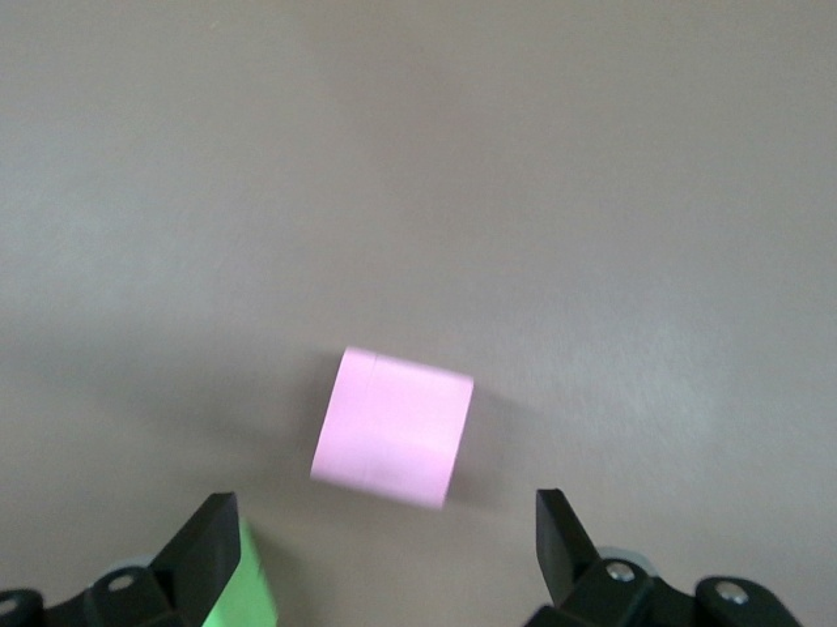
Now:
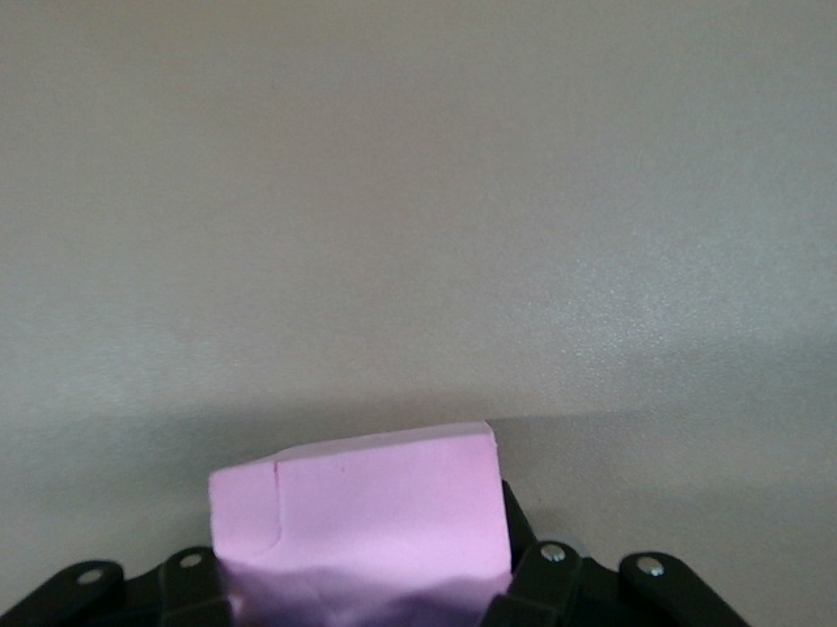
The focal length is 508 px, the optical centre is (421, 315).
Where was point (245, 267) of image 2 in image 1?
[355, 234]
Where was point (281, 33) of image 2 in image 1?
[434, 102]
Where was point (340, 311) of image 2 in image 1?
[401, 284]
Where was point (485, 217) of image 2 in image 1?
[509, 265]
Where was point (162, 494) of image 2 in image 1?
[253, 346]
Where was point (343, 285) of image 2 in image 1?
[409, 270]
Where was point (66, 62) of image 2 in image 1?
[296, 62]
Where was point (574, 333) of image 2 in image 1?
[531, 354]
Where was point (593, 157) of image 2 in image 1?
[586, 257]
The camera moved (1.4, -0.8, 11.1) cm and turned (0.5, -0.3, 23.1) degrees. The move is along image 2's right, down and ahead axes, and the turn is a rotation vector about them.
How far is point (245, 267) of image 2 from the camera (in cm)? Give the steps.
Match in image 1: (355, 234)
Lens distortion: small
Corrected for the turn = (355, 234) rotated by (-0.5, 0.3, -23.1) degrees = (332, 270)
Parallax in x = 332 - 245 = 87 px
Pixels from centre = 332 - 421 = -89 px
Depth = (focal length * move right - pixels from centre * move ahead) / parallax = (508 * 1.4 - (-89) * 11.1) / 87 = (711.2 - (-987.9)) / 87 = 1699.1 / 87 = 19.5 cm
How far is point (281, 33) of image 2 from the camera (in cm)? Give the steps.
Match in image 1: (434, 102)
Lens distortion: small
Corrected for the turn = (434, 102) rotated by (-0.5, 0.3, -23.1) degrees = (353, 119)
Parallax in y = 119 - 33 = 86 px
Pixels from centre = 119 - 315 = -196 px
Depth = (focal length * move down - pixels from centre * move ahead) / parallax = (508 * (-0.8) - (-196) * 11.1) / 86 = (-406.4 - (-2175.6)) / 86 = 1769.2 / 86 = 20.6 cm
